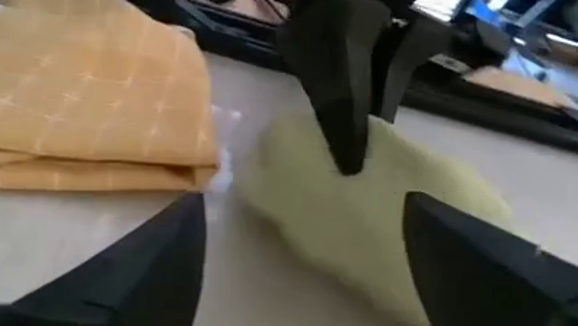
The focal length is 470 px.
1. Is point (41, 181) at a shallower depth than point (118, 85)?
Yes
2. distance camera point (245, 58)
46.2 centimetres
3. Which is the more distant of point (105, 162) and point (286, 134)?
Point (105, 162)
